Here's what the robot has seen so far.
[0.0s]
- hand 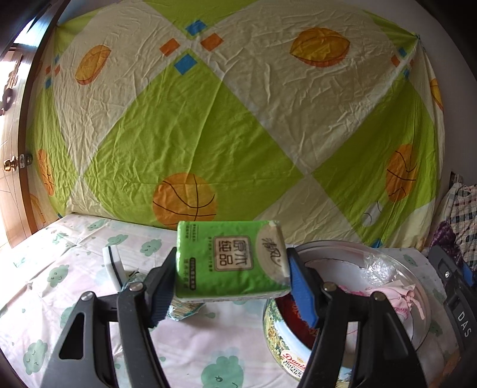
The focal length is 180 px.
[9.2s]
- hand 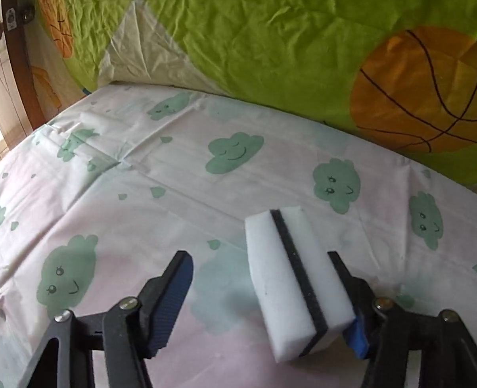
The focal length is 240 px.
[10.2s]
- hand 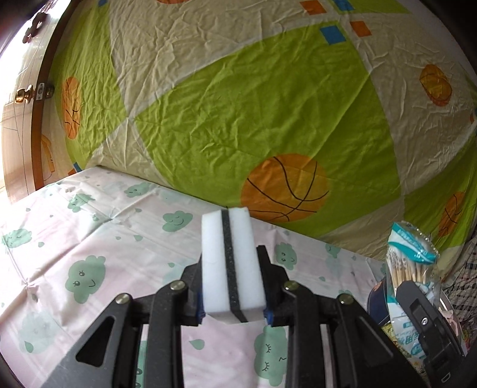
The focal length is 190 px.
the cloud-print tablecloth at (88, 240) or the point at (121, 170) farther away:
The point at (121, 170)
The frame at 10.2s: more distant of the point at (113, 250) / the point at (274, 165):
The point at (274, 165)
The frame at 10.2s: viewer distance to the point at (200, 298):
72mm
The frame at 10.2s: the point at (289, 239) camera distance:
331mm
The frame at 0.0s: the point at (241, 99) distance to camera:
295mm
